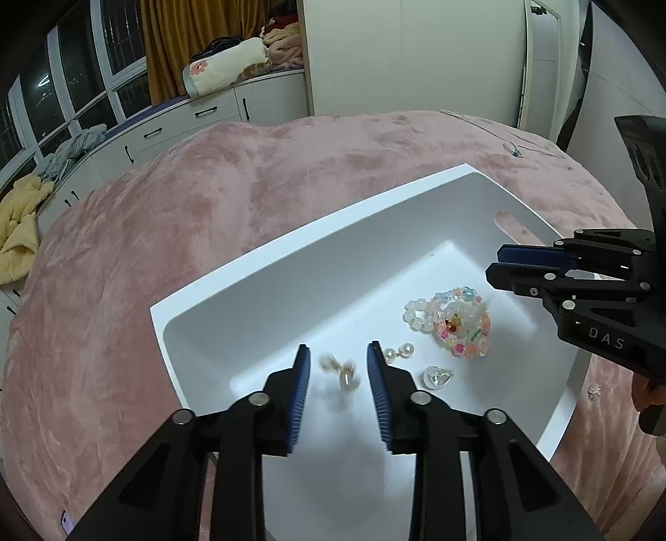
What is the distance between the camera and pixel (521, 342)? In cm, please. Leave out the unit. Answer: 20.6
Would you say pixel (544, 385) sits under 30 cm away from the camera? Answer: yes
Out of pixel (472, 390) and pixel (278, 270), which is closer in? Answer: pixel (278, 270)
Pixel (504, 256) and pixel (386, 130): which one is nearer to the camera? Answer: pixel (504, 256)
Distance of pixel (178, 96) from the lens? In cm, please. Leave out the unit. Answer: 109.3
